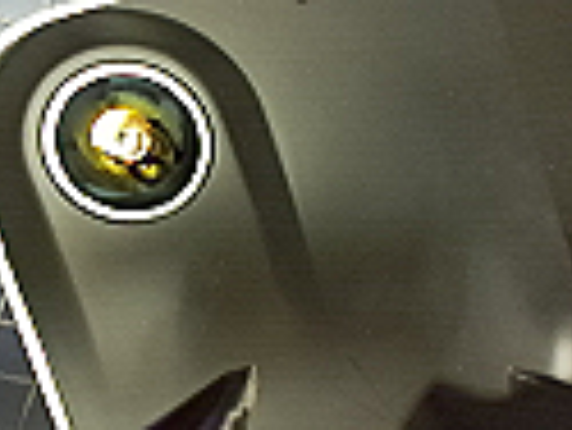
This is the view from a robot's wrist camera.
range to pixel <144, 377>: 15.4 cm
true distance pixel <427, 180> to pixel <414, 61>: 5.4 cm
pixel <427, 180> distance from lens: 18.1 cm
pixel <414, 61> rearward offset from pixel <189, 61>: 2.6 cm
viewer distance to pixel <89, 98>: 14.2 cm
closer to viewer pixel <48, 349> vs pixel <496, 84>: Pixel <48, 349>
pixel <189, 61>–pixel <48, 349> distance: 12.0 cm
